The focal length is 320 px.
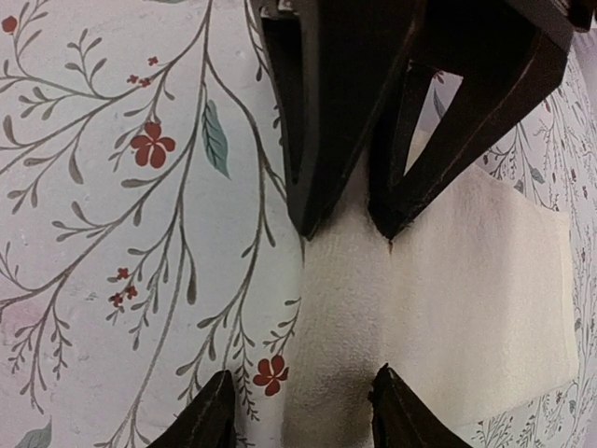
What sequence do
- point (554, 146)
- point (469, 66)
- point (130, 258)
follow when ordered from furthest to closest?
point (554, 146) → point (130, 258) → point (469, 66)

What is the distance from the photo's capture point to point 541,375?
155 millimetres

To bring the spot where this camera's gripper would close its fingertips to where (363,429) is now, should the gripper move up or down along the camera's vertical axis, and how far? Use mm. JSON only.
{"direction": "down", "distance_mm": 26}

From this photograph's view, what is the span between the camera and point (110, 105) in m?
0.091

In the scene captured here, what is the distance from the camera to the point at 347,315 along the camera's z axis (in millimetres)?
102

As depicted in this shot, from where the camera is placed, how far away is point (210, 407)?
0.227ft

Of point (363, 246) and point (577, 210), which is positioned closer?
point (363, 246)

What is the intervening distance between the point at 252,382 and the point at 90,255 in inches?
2.66

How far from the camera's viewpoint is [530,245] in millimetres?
167

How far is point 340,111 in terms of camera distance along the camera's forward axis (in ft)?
0.200

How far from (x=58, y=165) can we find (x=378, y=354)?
5.05 inches

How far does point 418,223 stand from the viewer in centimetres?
12.4

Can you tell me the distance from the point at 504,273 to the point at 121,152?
0.617ft

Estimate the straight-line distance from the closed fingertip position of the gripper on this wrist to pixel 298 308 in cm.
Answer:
2.7

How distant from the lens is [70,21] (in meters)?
0.085

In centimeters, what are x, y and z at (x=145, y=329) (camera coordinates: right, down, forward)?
(-4.8, 3.4, 8.8)

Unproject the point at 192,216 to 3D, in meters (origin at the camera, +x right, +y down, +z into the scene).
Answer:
(-0.035, -0.002, 0.099)

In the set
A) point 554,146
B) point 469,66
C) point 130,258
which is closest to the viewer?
point 469,66

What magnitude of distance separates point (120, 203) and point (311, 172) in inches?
2.40

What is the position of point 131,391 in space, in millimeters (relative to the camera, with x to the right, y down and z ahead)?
(-54, 55, 83)

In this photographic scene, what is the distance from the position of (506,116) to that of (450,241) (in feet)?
0.254

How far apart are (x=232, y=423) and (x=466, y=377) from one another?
115mm

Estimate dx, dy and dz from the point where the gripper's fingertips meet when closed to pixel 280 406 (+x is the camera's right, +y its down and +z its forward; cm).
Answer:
(-0.8, 1.4, 0.8)

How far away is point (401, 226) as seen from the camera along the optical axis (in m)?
0.103

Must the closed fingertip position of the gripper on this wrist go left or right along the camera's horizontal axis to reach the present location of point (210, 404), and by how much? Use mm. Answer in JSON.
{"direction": "left", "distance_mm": 24}

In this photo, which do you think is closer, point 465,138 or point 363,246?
point 465,138

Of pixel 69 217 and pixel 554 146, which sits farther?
pixel 554 146
